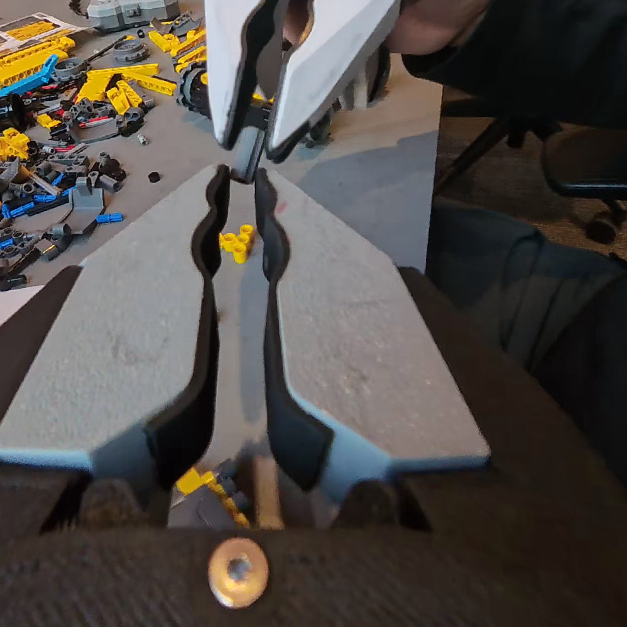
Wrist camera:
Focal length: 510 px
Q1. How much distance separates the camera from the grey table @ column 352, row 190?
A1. About 31.2cm.

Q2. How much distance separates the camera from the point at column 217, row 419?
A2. About 21.8cm.

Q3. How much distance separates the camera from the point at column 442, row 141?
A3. About 148.8cm.

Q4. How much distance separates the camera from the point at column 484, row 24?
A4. About 25.4cm.

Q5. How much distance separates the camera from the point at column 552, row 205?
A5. About 127.1cm.

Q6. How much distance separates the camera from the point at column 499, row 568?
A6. About 5.9cm.

